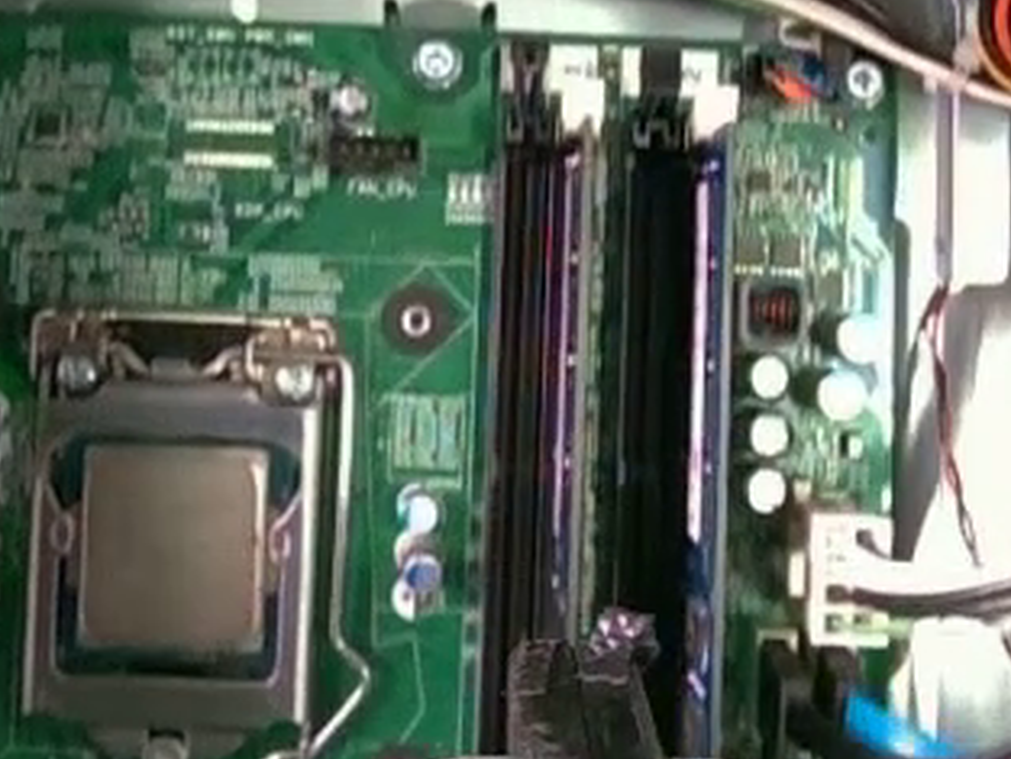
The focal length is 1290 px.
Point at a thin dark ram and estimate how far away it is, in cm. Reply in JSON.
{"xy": [663, 366], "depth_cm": 20.6}
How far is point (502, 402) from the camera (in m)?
0.21
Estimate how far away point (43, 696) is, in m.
0.20
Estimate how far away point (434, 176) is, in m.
0.22
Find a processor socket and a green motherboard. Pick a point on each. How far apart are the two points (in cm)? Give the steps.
Processor socket: at (176, 547), depth ≈ 20.5 cm
Green motherboard: at (279, 211), depth ≈ 21.5 cm
Gap across the image ≈ 5.6 cm
Depth gap = 21.5 - 20.5 = 1.0 cm
Distance = √(gap across the image² + depth gap²) = √(5.6² + 1.0²) = 5.7 cm
